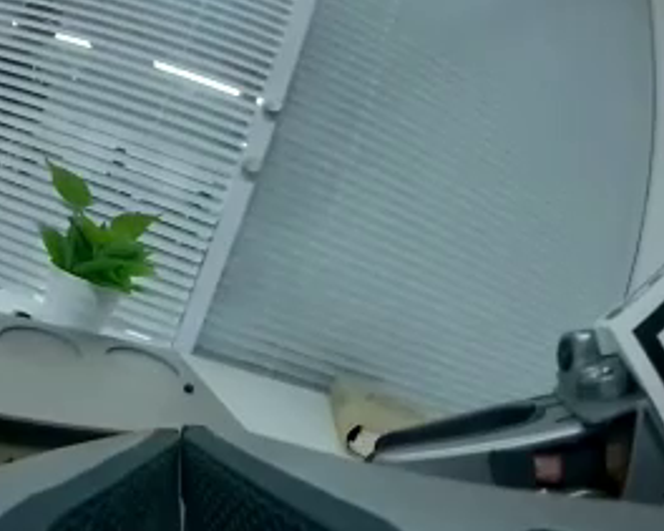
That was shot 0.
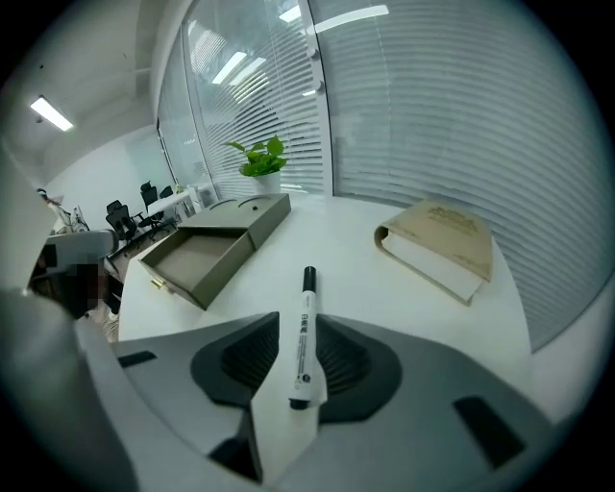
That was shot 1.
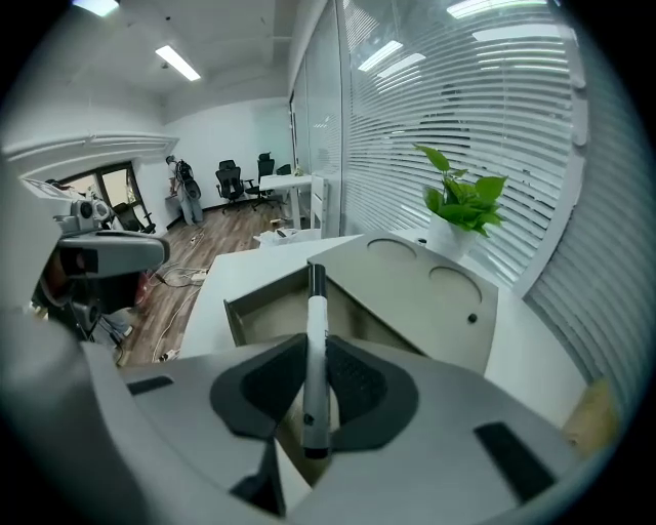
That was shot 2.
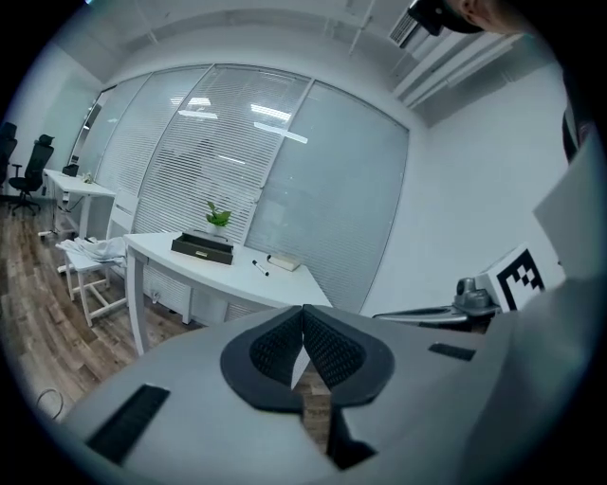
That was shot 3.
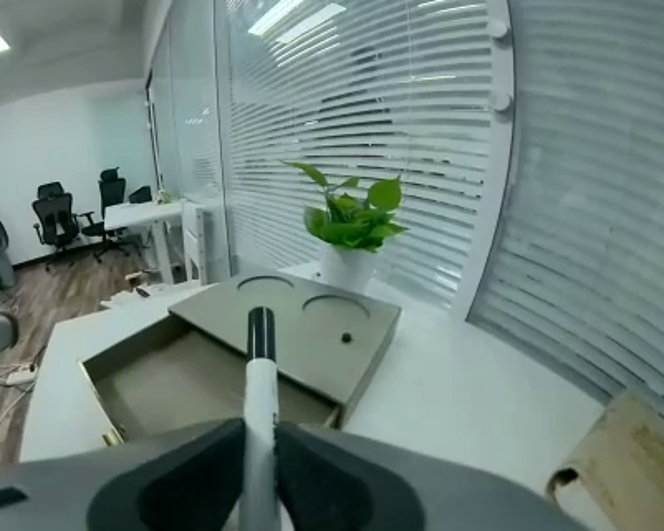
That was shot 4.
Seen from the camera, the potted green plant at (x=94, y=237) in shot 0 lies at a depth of 40.4 centimeters.
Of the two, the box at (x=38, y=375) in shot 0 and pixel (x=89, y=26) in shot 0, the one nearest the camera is the box at (x=38, y=375) in shot 0.
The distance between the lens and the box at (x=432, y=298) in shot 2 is 15.3 centimeters.
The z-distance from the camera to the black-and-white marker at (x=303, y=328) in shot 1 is 12.6 centimeters.
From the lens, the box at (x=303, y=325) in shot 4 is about 26.4 centimeters away.
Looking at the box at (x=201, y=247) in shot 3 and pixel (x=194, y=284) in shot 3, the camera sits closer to pixel (x=194, y=284) in shot 3.
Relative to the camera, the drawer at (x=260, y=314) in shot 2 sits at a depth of 19.6 centimeters.
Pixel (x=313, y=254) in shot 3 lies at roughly 105.2 centimeters from the camera.
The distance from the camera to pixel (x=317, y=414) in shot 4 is 20.2 centimeters.
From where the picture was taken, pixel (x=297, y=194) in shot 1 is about 52.4 centimeters away.
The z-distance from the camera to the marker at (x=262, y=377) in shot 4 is 11.0 centimeters.
